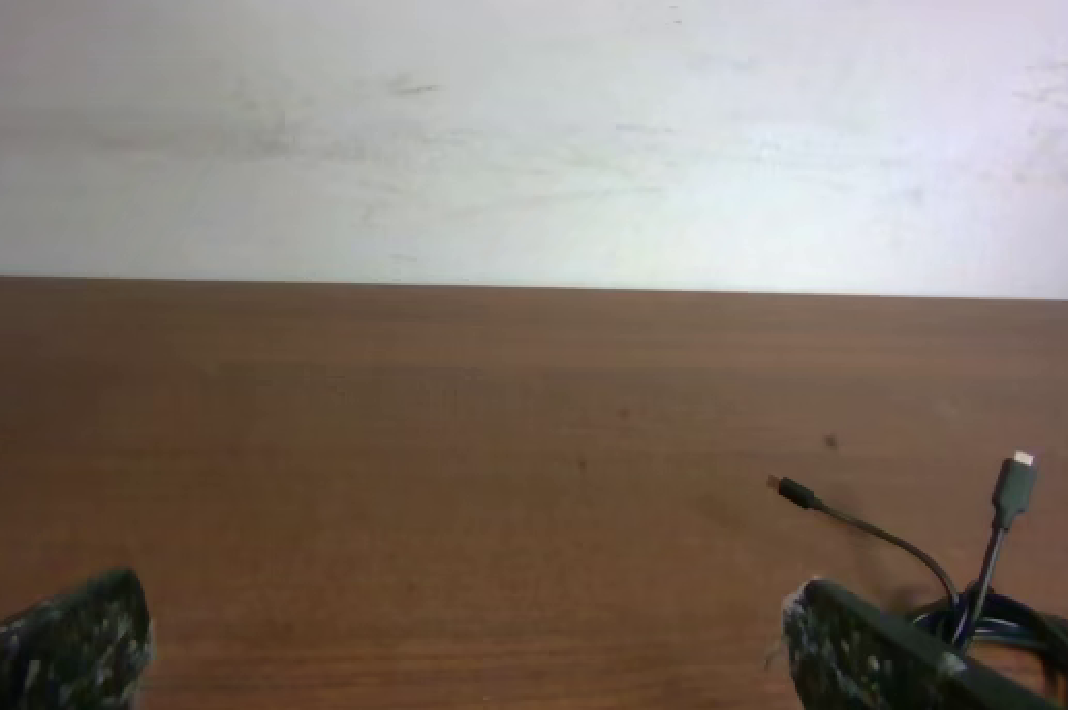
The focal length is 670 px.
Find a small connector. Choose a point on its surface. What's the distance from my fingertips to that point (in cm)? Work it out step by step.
Where the fingertips would meet: at (478, 610), depth ≈ 9.5 cm
Small connector: at (1013, 488), depth ≈ 30.0 cm
Ahead = object depth − fingertip depth = 30.0 − 9.5 = 20.5 cm
Right of the fingertips ≈ 24.0 cm
Down from the fingertips ≈ 1.9 cm
Distance = √(ahead² + right² + down²) = √(20.5² + 24.0² + 1.9²) = 31.6 cm
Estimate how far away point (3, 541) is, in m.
0.326
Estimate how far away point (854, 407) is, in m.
0.465
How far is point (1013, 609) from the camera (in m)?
0.295
